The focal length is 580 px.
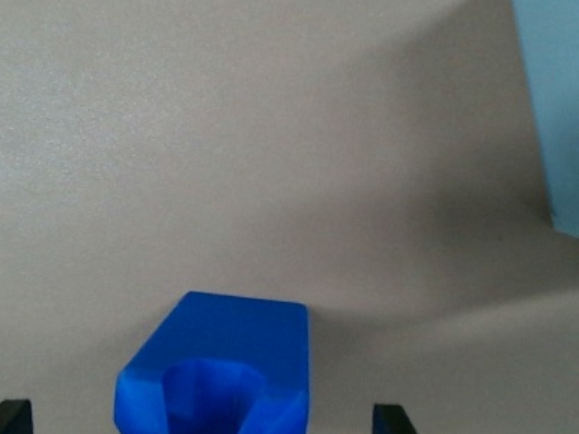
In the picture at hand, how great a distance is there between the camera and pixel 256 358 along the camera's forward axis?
6.00 inches

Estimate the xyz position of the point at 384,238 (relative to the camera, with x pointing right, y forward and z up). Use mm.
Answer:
(33, 207, -7)

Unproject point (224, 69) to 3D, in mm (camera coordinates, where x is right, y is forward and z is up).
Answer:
(-23, 202, 52)

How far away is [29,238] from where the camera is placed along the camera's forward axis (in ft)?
0.69

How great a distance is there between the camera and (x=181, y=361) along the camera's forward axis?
0.477ft

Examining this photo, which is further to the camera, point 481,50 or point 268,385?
point 481,50

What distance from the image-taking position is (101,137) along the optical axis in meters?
0.20

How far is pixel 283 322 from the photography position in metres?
0.19

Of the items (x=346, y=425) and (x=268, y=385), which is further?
(x=346, y=425)

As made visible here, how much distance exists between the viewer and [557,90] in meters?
0.18

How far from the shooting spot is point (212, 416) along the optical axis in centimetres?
14.1

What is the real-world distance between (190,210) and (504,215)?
11.0 cm

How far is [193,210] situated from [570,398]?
0.489 ft

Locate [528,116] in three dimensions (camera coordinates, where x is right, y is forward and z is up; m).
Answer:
(0.081, 0.201, 0.034)

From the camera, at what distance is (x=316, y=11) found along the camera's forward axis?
0.20m

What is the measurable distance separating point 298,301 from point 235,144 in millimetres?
60

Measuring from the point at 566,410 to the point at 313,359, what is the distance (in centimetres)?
9.1

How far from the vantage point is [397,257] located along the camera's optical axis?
0.21 m

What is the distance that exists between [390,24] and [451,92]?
0.03 metres

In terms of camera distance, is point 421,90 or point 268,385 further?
point 421,90

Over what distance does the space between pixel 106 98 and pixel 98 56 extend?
1.5 cm
